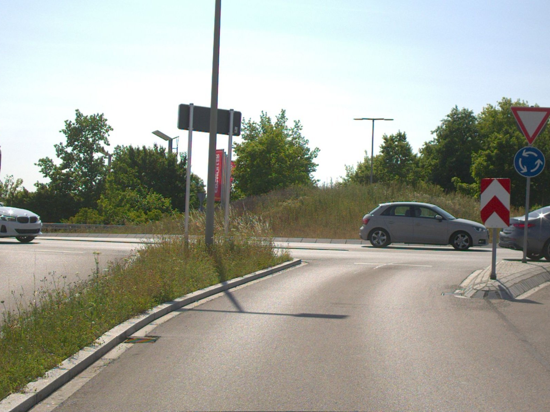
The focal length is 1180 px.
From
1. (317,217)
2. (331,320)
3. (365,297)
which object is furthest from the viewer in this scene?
(317,217)

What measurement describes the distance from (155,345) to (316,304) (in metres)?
4.67

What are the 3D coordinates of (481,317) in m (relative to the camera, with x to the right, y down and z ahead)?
(2.50, 1.34, 14.27)

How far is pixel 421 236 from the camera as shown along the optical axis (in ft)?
117

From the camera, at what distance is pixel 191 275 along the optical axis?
16710mm

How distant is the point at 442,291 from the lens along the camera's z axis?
18209mm

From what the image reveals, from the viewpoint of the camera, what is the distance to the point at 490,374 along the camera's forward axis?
384 inches

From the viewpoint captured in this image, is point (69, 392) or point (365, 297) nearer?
point (69, 392)

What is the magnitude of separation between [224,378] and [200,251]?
1039 cm

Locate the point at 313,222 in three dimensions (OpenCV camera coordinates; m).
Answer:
(1.57, 0.65, 47.55)

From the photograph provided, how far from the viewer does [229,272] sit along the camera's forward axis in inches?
737

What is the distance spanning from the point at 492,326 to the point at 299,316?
226cm

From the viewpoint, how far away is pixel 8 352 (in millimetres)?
9658

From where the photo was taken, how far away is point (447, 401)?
853 centimetres

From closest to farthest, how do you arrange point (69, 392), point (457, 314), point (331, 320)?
point (69, 392) < point (331, 320) < point (457, 314)

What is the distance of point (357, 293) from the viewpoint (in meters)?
17.4

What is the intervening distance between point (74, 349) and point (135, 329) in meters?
1.98

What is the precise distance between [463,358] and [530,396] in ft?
6.42

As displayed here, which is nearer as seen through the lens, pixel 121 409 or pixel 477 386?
pixel 121 409

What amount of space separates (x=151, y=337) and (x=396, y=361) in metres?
2.75

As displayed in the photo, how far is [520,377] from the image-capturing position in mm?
9535

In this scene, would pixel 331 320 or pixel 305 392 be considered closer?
pixel 305 392

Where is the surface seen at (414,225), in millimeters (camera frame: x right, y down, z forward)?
(4228, 572, 35766)
